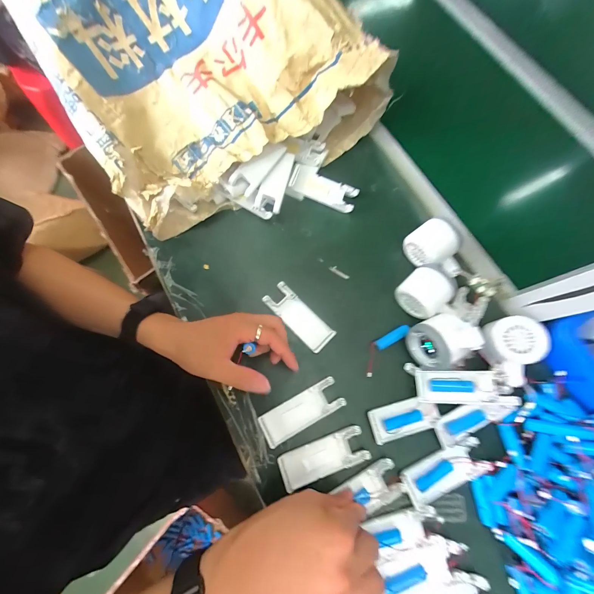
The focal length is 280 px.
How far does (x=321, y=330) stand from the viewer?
37.6 centimetres

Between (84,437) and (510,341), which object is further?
(510,341)

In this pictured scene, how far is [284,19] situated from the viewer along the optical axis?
40.7 centimetres

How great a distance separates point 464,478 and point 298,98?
0.57 m

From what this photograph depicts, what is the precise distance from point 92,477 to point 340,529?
23.2 cm

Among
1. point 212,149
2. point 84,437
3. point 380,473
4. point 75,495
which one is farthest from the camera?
point 212,149

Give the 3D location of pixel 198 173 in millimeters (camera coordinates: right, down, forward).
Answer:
(-153, -192, 428)

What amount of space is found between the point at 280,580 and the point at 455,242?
16.14 inches

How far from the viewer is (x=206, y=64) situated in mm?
450

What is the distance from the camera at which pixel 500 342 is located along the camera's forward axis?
13.34 inches

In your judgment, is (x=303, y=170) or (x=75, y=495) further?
(x=303, y=170)

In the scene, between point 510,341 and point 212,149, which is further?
point 212,149

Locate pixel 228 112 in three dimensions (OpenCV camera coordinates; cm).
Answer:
(-10.7, -28.5, 42.7)

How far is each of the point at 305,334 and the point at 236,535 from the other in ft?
0.72

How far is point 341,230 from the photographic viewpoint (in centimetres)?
43.8

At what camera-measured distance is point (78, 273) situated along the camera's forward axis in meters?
0.34

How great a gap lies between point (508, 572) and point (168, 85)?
821 millimetres

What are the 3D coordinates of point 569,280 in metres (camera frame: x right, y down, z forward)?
(0.289, -0.018, 0.293)

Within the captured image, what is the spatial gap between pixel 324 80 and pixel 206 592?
0.60 meters

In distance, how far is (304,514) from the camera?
254mm

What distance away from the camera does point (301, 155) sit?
17.68 inches

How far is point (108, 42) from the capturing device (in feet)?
1.44

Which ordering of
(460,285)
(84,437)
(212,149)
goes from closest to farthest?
(84,437), (460,285), (212,149)
